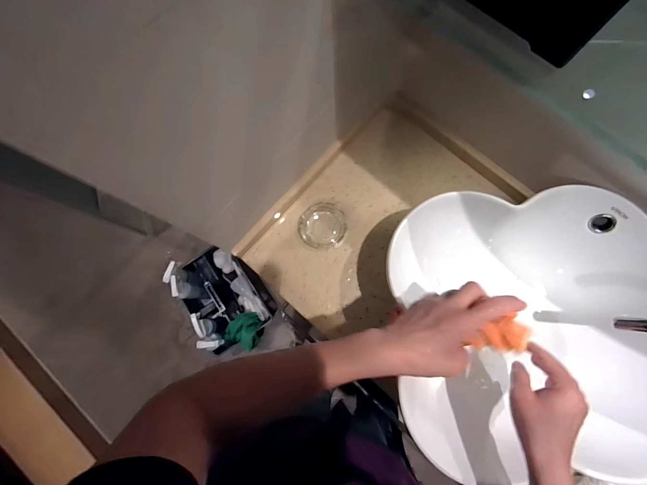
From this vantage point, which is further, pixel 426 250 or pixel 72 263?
pixel 72 263

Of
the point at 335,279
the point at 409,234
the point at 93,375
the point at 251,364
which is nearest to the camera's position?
the point at 251,364

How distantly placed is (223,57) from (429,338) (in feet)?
1.376

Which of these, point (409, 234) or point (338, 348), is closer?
point (338, 348)

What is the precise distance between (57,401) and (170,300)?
0.587 meters

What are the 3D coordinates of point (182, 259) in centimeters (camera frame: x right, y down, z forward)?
(-65.9, 7.7, 142.9)

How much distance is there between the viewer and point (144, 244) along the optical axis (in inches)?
54.50

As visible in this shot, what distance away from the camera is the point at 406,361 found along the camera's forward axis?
33.3cm

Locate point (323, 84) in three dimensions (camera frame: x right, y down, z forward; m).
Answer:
(0.000, -0.246, 0.477)

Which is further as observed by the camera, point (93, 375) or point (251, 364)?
point (93, 375)

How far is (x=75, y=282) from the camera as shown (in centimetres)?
138.0

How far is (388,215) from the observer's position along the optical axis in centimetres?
70.0

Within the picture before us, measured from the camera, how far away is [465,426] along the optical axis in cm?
50.6

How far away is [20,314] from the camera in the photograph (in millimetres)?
1324

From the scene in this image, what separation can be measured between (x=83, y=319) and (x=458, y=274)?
1568mm

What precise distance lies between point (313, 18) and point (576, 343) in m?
0.677

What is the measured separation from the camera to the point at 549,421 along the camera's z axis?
355 millimetres

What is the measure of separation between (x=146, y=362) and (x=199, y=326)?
1.470ft

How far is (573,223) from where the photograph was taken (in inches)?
21.64

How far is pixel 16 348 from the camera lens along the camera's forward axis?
4.315 ft

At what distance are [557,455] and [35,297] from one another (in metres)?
1.829

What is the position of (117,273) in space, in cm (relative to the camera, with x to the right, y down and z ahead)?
(-94.7, 14.3, 140.7)

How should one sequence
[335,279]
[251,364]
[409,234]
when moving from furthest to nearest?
[335,279] > [409,234] > [251,364]
